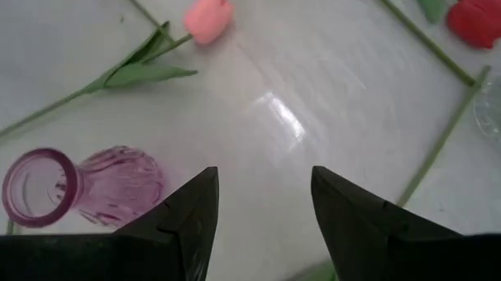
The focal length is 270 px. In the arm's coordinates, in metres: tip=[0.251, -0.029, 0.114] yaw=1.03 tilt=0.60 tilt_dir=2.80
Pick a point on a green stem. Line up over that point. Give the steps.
Green stem: pixel (465, 77)
Spot straight below the gripper: (272, 187)
Error right in the picture ≈ 0.160 m
Error up in the picture ≈ 0.088 m
Picture right, in the arm's axes = (cos(yaw), sin(yaw)) = (cos(1.03), sin(1.03)) = (0.515, 0.857)
Picture up, in the arm's axes = (-sin(yaw), cos(yaw)) = (-0.857, 0.515)
Move = error right × picture right + error up × picture up = 0.160 × (0.515, 0.857) + 0.088 × (-0.857, 0.515) = (0.007, 0.182) m
Goal = tip + move = (0.251, -0.029) + (0.007, 0.182) = (0.258, 0.153) m
Length of the move = √(0.007² + 0.182²) = 0.182 m
Lined up before moving (within 0.02 m)? 0.182 ≥ 0.02, so no
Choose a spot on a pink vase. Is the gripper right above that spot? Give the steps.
Pink vase: pixel (110, 187)
Spot straight below the gripper: (272, 187)
Error right in the picture ≈ -0.096 m
Error up in the picture ≈ -0.002 m
Picture right, in the arm's axes = (cos(yaw), sin(yaw)) = (cos(1.03), sin(1.03)) = (0.515, 0.857)
Picture up, in the arm's axes = (-sin(yaw), cos(yaw)) = (-0.857, 0.515)
Move = error right × picture right + error up × picture up = -0.096 × (0.515, 0.857) + (-0.002) × (-0.857, 0.515) = (-0.048, -0.083) m
Goal = tip + move = (0.251, -0.029) + (-0.048, -0.083) = (0.203, -0.112) m
Length of the move = √((-0.048)² + (-0.083)²) = 0.096 m
Lined up (within 0.02 m)? 0.096 ≥ 0.02, so no
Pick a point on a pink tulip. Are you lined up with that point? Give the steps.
Pink tulip: pixel (207, 19)
Spot straight below the gripper: (272, 187)
Error right in the picture ≈ -0.051 m
Error up in the picture ≈ 0.142 m
Picture right, in the arm's axes = (cos(yaw), sin(yaw)) = (cos(1.03), sin(1.03)) = (0.515, 0.857)
Picture up, in the arm's axes = (-sin(yaw), cos(yaw)) = (-0.857, 0.515)
Move = error right × picture right + error up × picture up = -0.051 × (0.515, 0.857) + 0.142 × (-0.857, 0.515) = (-0.148, 0.029) m
Goal = tip + move = (0.251, -0.029) + (-0.148, 0.029) = (0.103, 0.000) m
Length of the move = √((-0.148)² + 0.029²) = 0.151 m
Lined up (within 0.02 m)? 0.151 ≥ 0.02, so no
